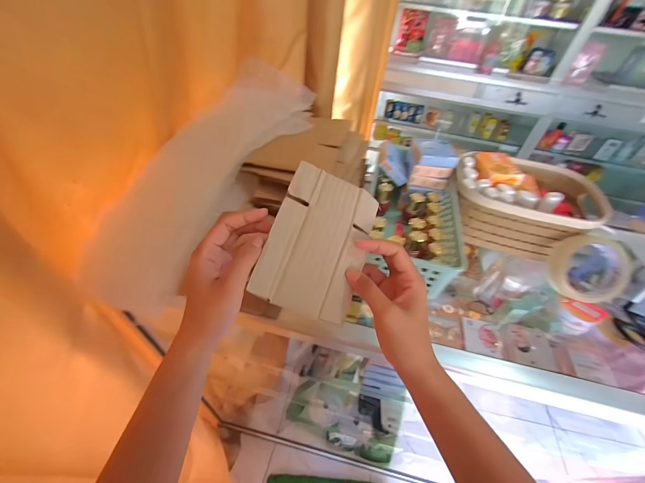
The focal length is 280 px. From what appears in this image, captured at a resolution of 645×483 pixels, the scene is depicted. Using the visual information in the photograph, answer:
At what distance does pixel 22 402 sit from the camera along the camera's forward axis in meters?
0.277

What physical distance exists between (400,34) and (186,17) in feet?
5.469

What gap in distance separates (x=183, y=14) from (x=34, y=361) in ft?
1.699

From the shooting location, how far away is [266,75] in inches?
22.09

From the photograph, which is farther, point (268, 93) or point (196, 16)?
point (268, 93)

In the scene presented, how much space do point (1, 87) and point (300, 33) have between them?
0.457 meters

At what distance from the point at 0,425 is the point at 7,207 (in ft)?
0.687

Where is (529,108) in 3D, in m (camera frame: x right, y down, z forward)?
(1.091, -0.700, 1.456)

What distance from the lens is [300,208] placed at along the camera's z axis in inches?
10.68

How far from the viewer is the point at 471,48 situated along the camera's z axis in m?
1.552

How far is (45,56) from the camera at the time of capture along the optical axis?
0.909 feet

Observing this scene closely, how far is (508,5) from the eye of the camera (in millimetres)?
1460

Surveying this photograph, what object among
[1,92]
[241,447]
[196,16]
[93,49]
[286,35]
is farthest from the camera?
[241,447]

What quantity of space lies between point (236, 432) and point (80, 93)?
1.233m

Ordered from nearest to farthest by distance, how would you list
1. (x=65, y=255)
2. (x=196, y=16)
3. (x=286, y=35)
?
(x=65, y=255), (x=196, y=16), (x=286, y=35)

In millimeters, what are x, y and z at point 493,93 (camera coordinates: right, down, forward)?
(892, -772, 1439)

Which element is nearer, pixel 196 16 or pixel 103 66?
pixel 103 66

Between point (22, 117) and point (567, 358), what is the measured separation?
2.946 ft

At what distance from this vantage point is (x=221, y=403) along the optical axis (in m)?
1.016

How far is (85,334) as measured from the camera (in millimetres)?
336

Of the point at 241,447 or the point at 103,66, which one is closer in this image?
the point at 103,66

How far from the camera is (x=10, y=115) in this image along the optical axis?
10.18 inches

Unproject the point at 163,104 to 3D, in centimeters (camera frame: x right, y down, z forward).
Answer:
(-24.9, -21.5, 43.3)
